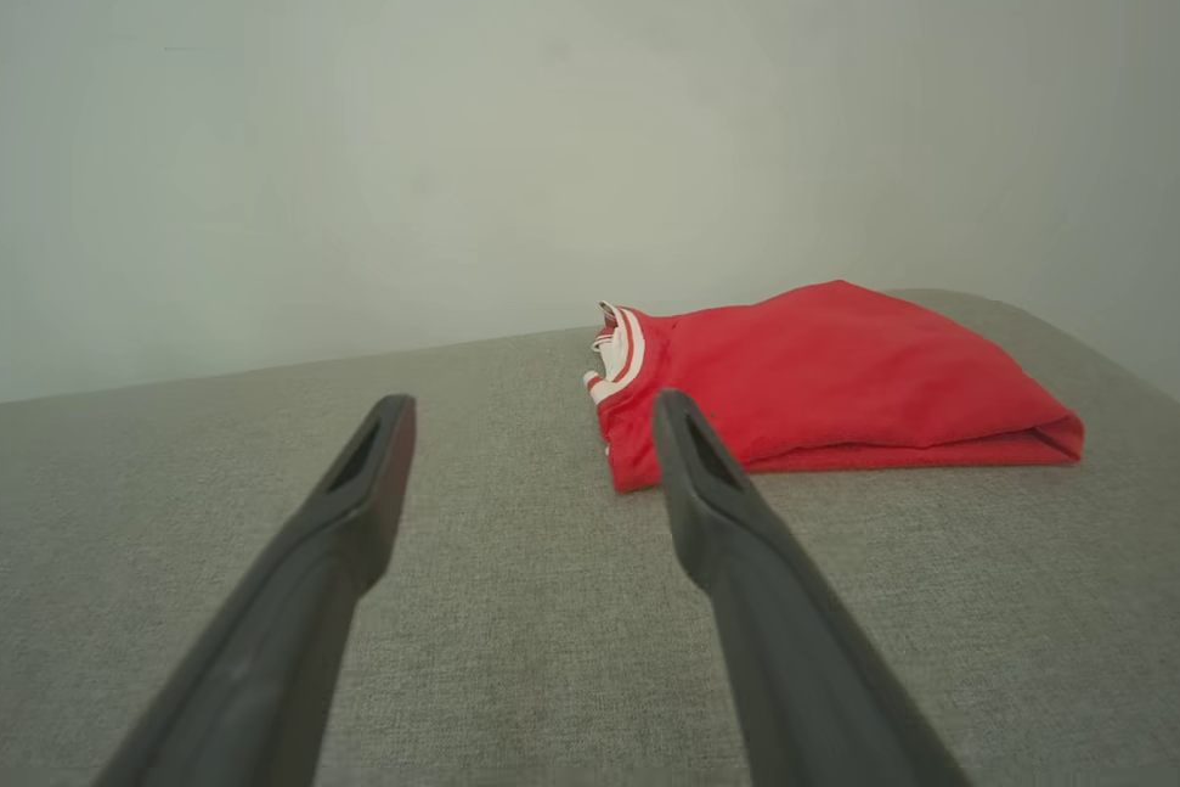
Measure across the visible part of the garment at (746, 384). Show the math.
Real size ≈ 19.9 cm
Endpoints: (590, 395), (1019, 367)
Size in pixels = √((1019 − 590)² + (395 − 367)²) = 430 px
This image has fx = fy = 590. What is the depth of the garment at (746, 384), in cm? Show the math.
Distance from the camera = focal length × real size / size in pixels = 590 × 19.9 / 430 = 27.3 cm
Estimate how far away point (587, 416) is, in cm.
32.0
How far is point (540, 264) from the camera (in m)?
0.57
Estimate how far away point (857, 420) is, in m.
0.26
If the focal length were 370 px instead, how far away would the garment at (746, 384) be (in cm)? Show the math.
Distance from the camera = focal length × real size / size in pixels = 370 × 19.9 / 430 = 17.1 cm
